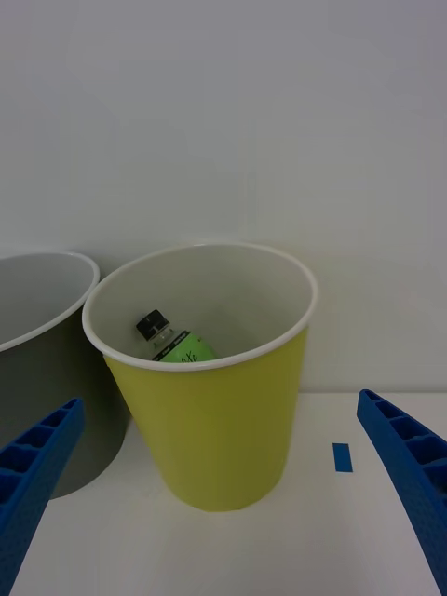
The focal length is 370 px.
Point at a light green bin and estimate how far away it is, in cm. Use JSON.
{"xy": [214, 372], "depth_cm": 25.1}
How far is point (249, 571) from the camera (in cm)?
32.9
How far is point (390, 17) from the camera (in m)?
0.30
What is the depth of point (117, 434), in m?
0.45
